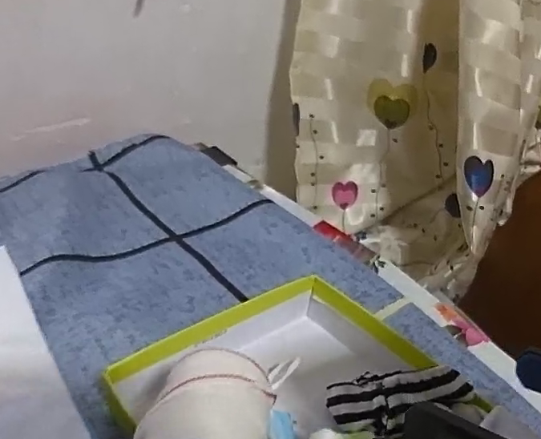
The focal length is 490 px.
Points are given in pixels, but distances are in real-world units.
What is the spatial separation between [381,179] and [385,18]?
0.794 feet

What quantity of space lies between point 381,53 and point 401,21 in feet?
0.176

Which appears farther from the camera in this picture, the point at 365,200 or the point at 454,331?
the point at 365,200

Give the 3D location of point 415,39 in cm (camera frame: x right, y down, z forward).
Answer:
(18.8, -24.2, 60.2)

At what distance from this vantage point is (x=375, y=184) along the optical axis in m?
0.730

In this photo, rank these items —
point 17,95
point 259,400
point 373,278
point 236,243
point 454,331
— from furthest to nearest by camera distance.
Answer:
1. point 17,95
2. point 236,243
3. point 373,278
4. point 454,331
5. point 259,400

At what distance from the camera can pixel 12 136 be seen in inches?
21.75

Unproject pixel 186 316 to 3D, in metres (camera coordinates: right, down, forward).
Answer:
(-0.055, 0.062, 0.313)

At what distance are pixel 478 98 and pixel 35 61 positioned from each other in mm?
511

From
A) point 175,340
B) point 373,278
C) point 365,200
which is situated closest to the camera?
point 175,340

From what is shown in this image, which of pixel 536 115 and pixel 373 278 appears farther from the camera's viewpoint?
pixel 536 115

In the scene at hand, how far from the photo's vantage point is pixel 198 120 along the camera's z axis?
676mm

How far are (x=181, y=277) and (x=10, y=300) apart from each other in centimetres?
16.1

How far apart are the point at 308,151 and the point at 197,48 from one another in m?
0.205

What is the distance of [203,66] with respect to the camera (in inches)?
25.22

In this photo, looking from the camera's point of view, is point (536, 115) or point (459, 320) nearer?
point (459, 320)

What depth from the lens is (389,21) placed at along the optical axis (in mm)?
595

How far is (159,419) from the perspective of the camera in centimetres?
15.6

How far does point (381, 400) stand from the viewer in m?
0.222

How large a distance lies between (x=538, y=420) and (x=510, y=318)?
790mm

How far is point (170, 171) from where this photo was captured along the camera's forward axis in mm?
487

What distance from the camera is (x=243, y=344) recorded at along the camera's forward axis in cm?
28.6

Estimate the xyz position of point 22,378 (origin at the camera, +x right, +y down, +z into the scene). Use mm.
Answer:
(-98, 59, 170)
